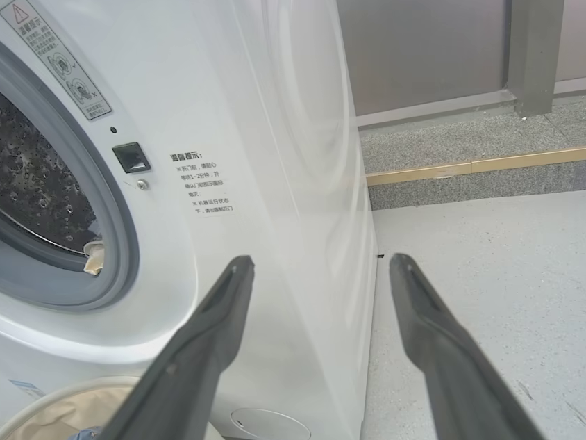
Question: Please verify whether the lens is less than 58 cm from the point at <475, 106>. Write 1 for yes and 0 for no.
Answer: 0

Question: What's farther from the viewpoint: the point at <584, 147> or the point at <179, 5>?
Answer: point at <584, 147>

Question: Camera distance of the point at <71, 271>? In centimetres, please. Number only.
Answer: 46.5

